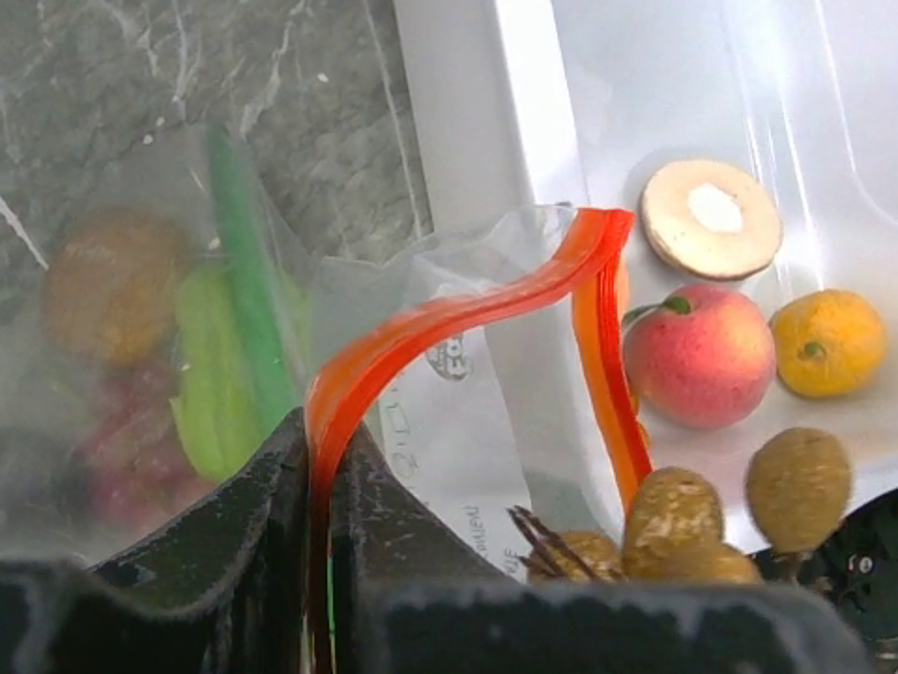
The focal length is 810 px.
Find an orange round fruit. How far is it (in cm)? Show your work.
Pixel: (829, 332)
Opposite edges: (821, 290), (839, 395)
Apparent span = sqrt((839 - 821)^2 + (395 - 290)^2) = 107 px
Real span ≈ 5.9 cm
Depth = focal length * real span / apparent span = 810 * 5.9 / 107 = 44.7 cm
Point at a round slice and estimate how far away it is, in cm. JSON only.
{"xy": [708, 210], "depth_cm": 42.8}
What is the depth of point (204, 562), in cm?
7.9
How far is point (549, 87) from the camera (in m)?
0.268
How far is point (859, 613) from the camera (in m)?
0.473
